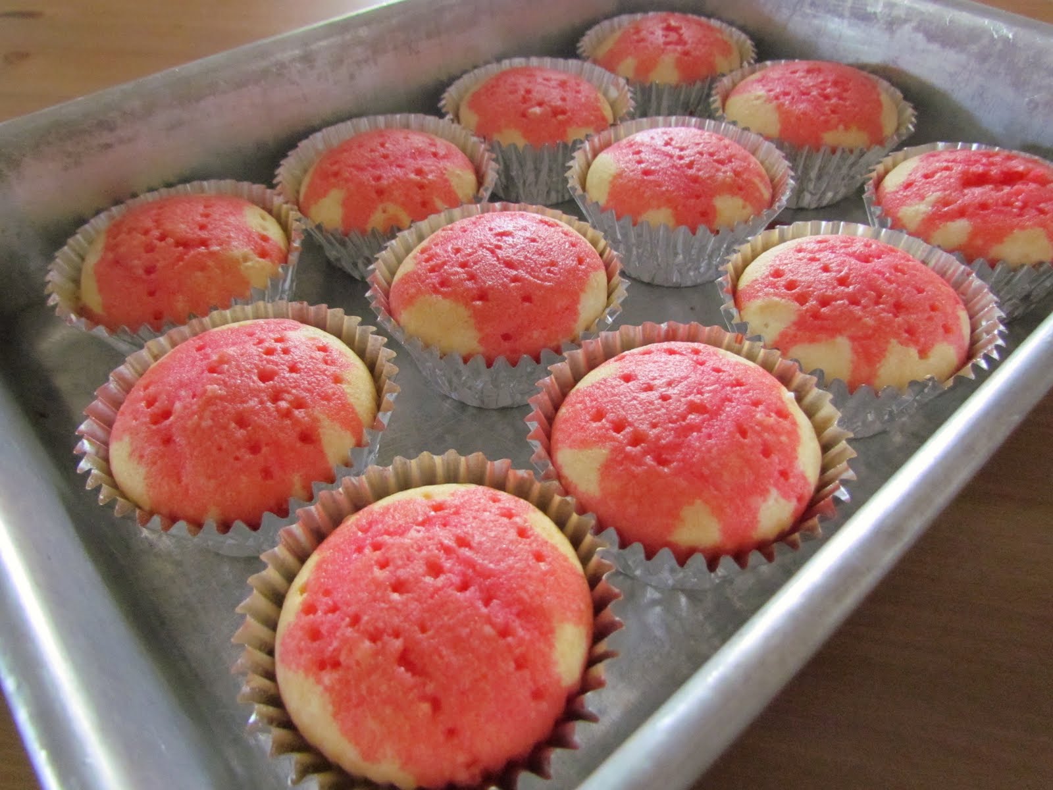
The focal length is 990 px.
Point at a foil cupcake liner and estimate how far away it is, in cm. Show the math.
Position in the image: (734, 345)
Edge pixels: (535, 395), (845, 490)
Size in pixels = √((845 − 535)² + (490 − 395)²) = 324 px
Real size ≈ 7.1 cm
Distance = focal length × real size / size in pixels = 990 × 7.1 / 324 = 21.7 cm
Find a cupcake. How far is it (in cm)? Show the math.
Position in the image: (688, 444)
Edge pixels: (533, 403), (836, 482)
Size in pixels = √((836 − 533)² + (482 − 403)²) = 313 px
Real size ≈ 6.5 cm
Distance = focal length × real size / size in pixels = 990 × 6.5 / 313 = 20.6 cm
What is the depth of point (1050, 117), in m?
0.293
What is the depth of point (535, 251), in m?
0.249
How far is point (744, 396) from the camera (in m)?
0.208
